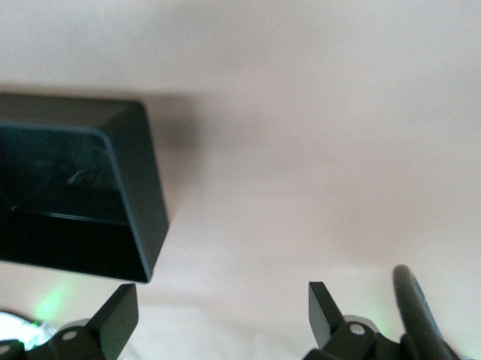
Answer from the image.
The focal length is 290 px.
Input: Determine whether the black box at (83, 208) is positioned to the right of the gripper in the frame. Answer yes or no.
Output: no
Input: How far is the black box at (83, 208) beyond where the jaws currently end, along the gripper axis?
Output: 0.324 m
